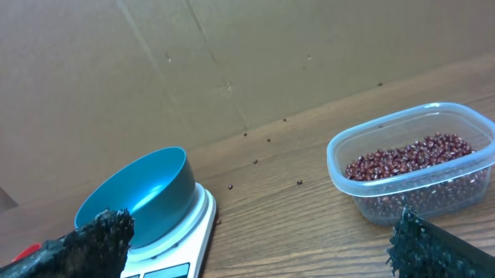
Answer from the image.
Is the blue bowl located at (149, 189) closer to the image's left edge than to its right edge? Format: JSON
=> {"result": "yes"}
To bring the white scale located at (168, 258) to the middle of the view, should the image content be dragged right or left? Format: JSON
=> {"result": "right"}
